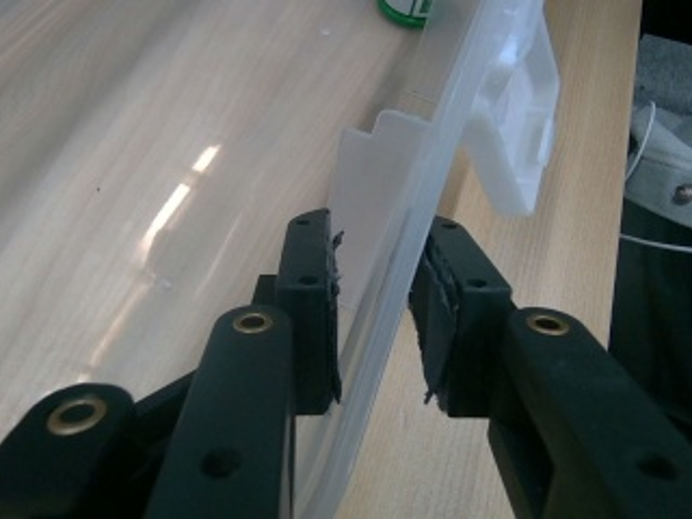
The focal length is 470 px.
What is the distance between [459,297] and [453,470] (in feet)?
0.37

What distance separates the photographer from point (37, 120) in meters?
0.20

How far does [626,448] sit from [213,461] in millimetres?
44

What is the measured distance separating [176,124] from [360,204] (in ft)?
0.48

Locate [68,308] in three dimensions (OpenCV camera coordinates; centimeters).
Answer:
(-10.2, 1.8, 16.8)

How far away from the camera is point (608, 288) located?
204mm

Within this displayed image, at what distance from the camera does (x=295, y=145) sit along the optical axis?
215mm

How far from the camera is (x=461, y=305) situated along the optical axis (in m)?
0.07

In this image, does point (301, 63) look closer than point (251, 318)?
No

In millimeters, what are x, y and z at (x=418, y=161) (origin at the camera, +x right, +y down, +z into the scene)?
(14, -19, 90)

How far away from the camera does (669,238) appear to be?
0.755 ft

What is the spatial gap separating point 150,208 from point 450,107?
14.0 centimetres

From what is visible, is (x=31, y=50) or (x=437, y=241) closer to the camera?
(x=437, y=241)

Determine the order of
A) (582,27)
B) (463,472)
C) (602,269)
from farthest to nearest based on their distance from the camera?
1. (582,27)
2. (602,269)
3. (463,472)

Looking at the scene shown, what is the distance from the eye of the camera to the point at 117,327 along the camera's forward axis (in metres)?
0.17

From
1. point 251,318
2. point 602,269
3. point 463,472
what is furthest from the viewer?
point 602,269

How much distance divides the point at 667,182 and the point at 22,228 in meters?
0.30

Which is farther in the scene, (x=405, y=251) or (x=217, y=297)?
(x=217, y=297)

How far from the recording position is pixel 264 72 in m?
0.23

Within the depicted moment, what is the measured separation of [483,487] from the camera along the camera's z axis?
162mm

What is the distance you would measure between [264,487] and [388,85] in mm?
226

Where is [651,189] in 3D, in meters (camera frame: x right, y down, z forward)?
(0.165, -0.038, 0.255)

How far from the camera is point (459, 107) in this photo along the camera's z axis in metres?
0.10
